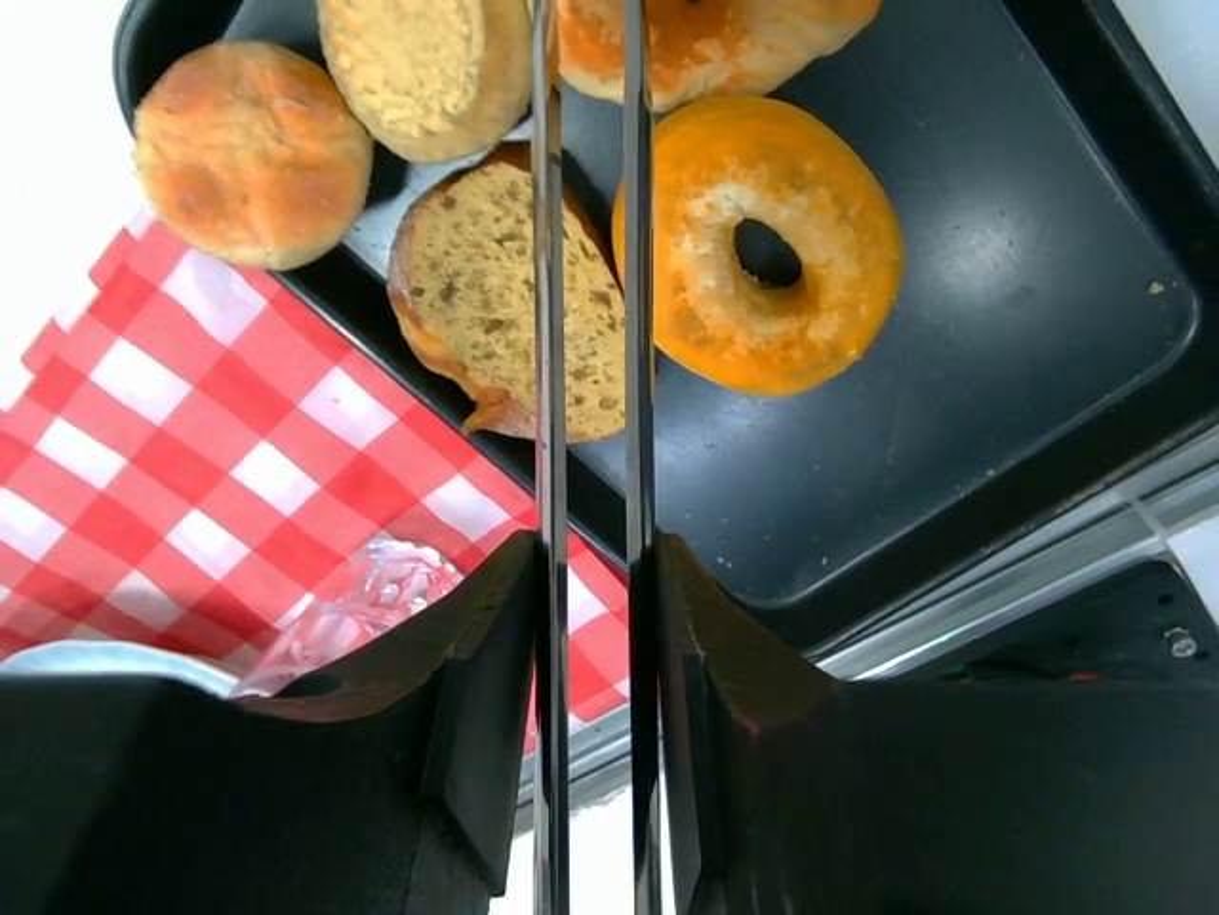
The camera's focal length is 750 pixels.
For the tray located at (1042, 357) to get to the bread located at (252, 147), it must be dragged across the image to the left.
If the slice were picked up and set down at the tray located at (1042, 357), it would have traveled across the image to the right.
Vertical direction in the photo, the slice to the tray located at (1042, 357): down.
